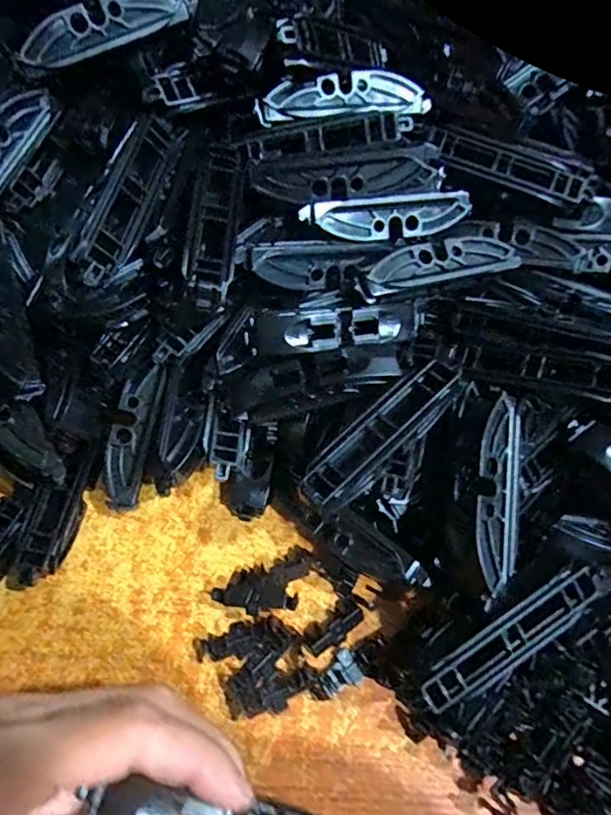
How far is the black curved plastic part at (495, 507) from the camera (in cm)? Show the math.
Edge pixels: (504, 392), (493, 597)
True size ≈ 7.6 cm
Size in the image = √((504 − 493)² + (597 − 392)²) = 205 px
Focal length ≈ 520 px
Distance from the camera = focal length × true size ÷ size in the image = 520 × 7.6 ÷ 205 = 19.3 cm
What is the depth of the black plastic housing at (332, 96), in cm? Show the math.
Edge pixels: (255, 105), (424, 91)
True size ≈ 7.7 cm
Size in the image = √((424 − 255)² + (105 − 91)²) = 170 px
Distance from the camera = focal length × true size ÷ size in the image = 520 × 7.7 ÷ 170 = 23.6 cm
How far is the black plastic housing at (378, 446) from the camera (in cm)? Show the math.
Edge pixels: (310, 503), (449, 370)
True size ≈ 7.4 cm
Size in the image = √((449 − 310)² + (503 − 370)²) = 192 px
Distance from the camera = focal length × true size ÷ size in the image = 520 × 7.4 ÷ 192 = 20.0 cm
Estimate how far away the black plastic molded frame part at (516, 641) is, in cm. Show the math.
Edge pixels: (426, 705), (597, 574)
True size ≈ 7.6 cm
Size in the image = √((597 − 426)² + (705 − 574)²) = 215 px
Distance from the camera = focal length × true size ÷ size in the image = 520 × 7.6 ÷ 215 = 18.4 cm
